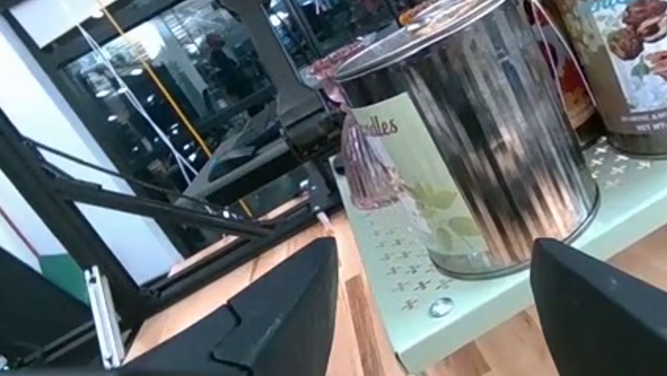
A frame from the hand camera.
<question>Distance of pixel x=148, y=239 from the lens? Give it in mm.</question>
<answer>4084</answer>
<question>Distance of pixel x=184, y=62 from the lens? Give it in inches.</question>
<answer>149.7</answer>
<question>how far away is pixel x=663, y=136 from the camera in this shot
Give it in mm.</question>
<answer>189</answer>
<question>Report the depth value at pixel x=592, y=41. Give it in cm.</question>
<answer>18.9</answer>
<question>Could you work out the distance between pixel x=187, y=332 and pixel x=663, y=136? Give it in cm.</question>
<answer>19.7</answer>
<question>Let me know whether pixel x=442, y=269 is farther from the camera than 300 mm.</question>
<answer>No.</answer>
